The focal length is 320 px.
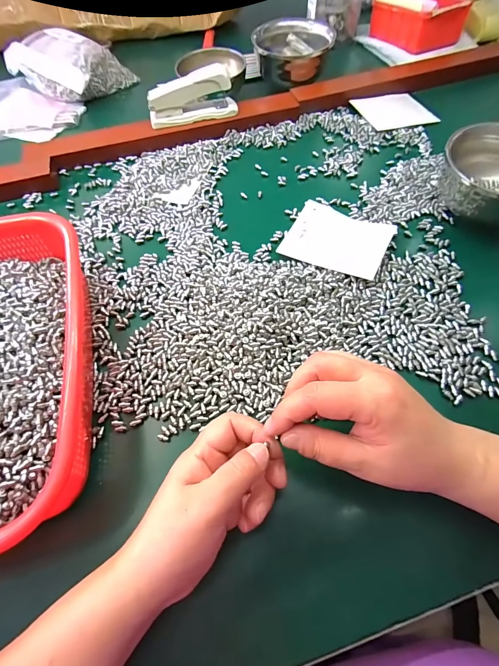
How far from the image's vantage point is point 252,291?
1.061 feet

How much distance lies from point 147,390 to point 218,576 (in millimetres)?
159

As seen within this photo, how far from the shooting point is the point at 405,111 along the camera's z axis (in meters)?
0.508

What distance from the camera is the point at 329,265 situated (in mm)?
344

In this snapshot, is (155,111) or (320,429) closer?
(320,429)

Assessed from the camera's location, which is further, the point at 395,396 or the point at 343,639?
the point at 343,639

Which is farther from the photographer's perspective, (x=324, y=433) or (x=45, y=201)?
(x=45, y=201)

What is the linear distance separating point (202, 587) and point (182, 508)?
106 mm

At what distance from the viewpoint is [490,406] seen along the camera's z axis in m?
0.275

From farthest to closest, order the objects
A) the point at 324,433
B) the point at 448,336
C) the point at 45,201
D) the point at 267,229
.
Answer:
the point at 45,201 > the point at 267,229 > the point at 448,336 > the point at 324,433

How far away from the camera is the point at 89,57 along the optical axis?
50.8cm

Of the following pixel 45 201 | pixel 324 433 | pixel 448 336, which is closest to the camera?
pixel 324 433

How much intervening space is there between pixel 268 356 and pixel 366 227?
0.199 metres

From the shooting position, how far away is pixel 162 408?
28.1 cm

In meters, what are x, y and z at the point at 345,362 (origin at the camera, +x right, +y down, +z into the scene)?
(0.062, 0.019, 0.204)

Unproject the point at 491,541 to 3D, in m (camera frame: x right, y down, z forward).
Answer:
(0.177, 0.152, 0.230)

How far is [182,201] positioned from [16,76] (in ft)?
1.450

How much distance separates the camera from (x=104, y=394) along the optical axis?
11.35 inches

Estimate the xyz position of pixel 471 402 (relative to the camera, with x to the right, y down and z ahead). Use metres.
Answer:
(0.194, 0.060, 0.275)

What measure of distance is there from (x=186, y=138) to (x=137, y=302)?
0.288 meters

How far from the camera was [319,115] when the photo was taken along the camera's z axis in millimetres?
489

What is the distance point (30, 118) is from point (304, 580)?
0.737 meters

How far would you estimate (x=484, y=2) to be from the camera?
1.746 ft
